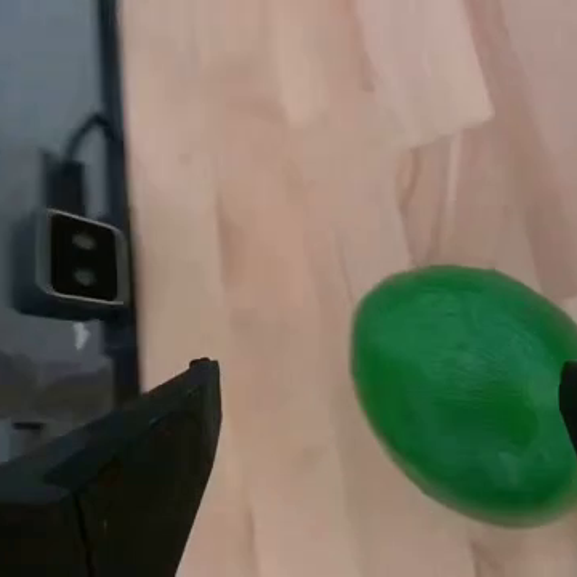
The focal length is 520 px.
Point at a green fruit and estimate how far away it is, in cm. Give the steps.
Pixel: (467, 343)
Edges: (461, 510), (484, 272)
Size in the image = √((484 − 461)² + (510 − 272)²) = 239 px
Physical size ≈ 6.7 cm
Distance = focal length × physical size / size in the image = 520 × 6.7 / 239 = 14.6 cm
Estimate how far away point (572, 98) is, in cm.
19.7
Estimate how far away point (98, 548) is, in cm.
6.2
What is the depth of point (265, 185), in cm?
25.1
